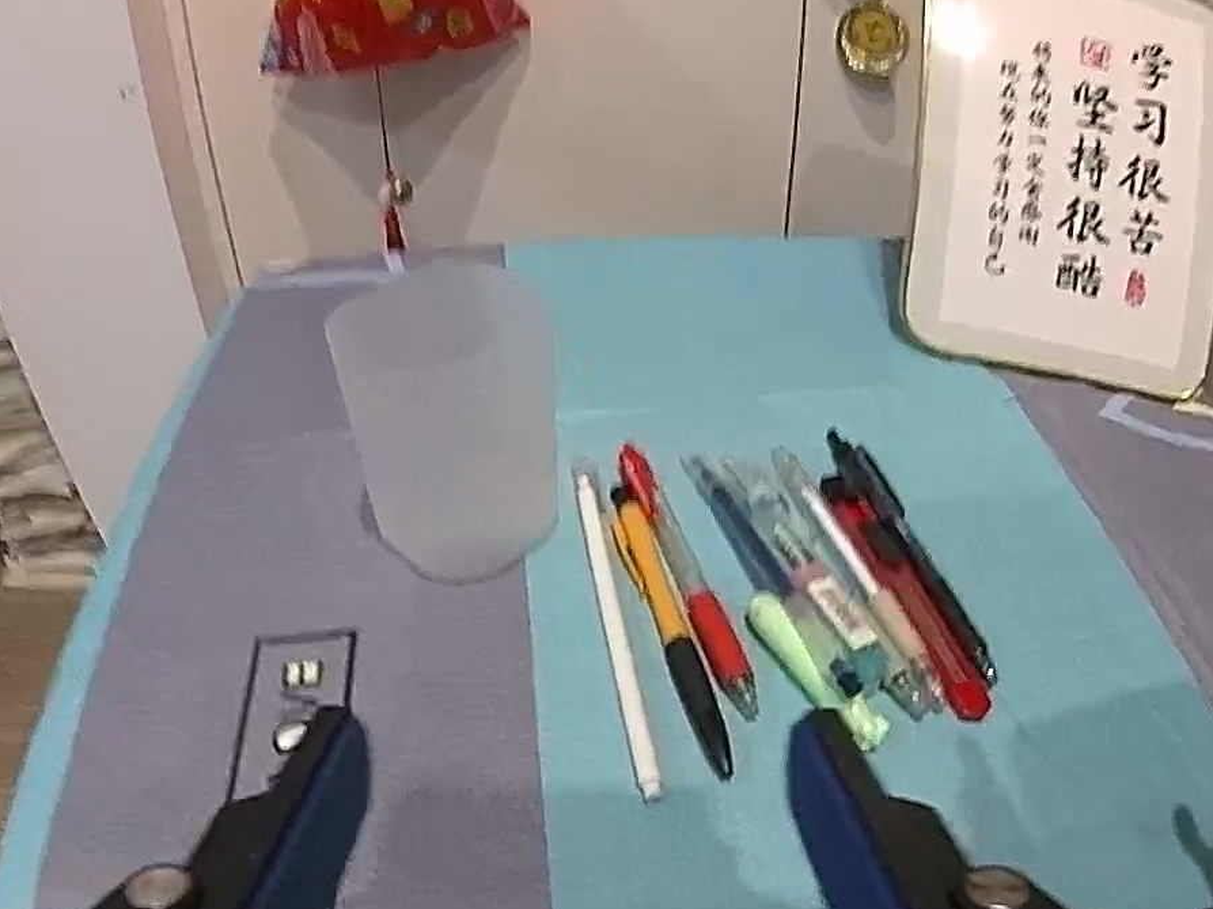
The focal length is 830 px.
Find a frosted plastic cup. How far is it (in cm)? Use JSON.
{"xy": [429, 474], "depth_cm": 27.6}
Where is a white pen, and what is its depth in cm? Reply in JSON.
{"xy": [587, 480], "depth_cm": 34.6}
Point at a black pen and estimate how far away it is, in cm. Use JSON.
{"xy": [859, 468], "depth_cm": 34.4}
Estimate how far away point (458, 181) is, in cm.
69.5
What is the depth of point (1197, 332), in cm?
37.5
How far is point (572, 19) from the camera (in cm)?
59.8
